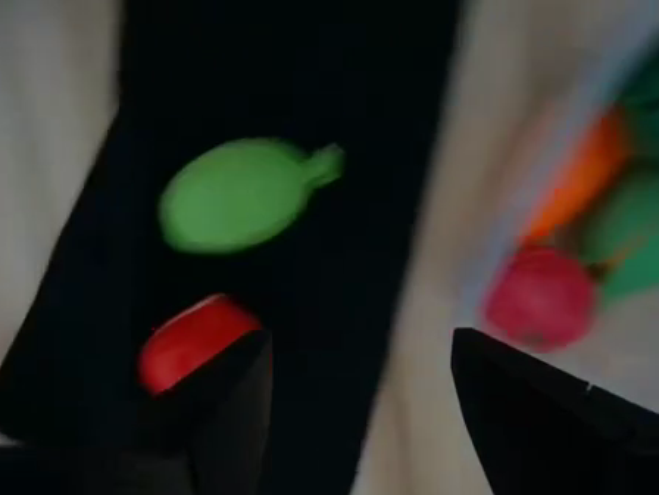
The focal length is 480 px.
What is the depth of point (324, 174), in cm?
22.0
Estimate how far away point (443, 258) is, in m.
0.246
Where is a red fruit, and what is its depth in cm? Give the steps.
Position in the image: (543, 296)
Opposite edges: (502, 277), (590, 325)
Size in pixels = sqrt((590 - 502)^2 + (325 - 277)^2) = 100 px
True size: about 4.1 cm
Depth = focal length * true size / size in pixels = 480 * 4.1 / 100 = 19.7 cm
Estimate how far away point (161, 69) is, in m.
0.219
